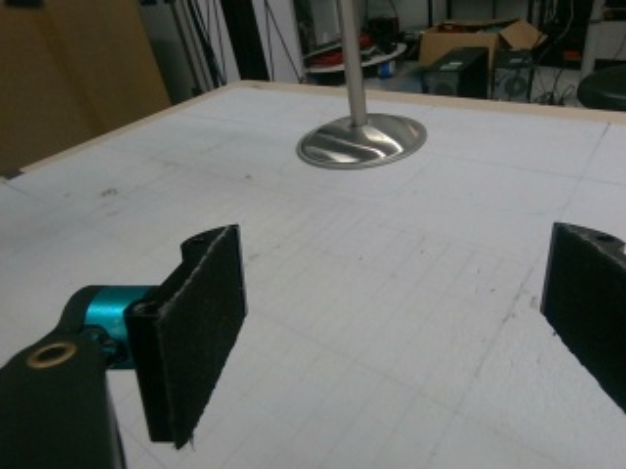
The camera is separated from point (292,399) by 22.3 cm.
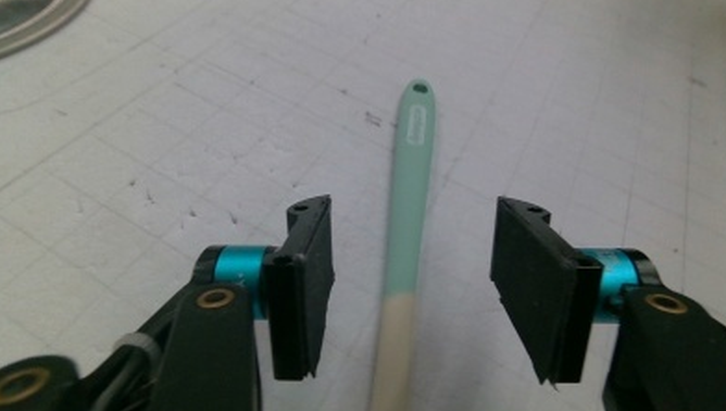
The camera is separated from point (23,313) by 11.5 cm.
